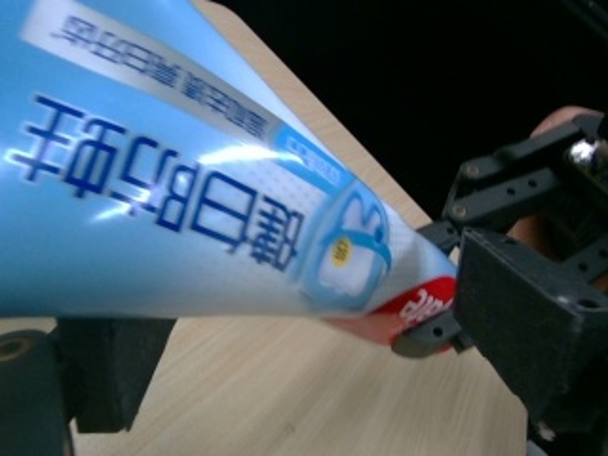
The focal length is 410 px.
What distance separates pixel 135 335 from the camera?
2.83 inches

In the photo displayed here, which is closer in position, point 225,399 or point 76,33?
point 76,33

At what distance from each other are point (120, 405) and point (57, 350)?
0.047 ft

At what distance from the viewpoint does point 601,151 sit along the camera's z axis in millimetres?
173

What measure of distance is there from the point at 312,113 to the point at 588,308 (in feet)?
1.61

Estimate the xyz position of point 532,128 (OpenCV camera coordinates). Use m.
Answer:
(0.553, -0.242, 1.032)

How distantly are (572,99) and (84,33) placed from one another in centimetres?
114.8

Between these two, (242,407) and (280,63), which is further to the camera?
(280,63)

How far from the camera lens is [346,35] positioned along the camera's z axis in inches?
47.24

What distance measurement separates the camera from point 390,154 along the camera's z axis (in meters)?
1.24

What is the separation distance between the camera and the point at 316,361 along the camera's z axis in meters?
0.25

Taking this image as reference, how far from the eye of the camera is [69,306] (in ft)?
0.20

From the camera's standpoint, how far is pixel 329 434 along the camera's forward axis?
21.9cm

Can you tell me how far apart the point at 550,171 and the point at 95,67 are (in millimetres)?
178

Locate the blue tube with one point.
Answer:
(160, 179)

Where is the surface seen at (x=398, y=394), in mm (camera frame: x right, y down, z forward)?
(62, 111, 278)

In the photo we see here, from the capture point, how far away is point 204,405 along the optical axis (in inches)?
7.18

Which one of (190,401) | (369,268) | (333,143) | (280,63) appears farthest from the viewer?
(280,63)
